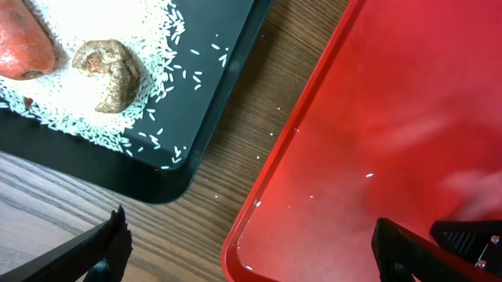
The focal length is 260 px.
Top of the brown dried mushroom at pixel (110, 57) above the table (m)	0.029
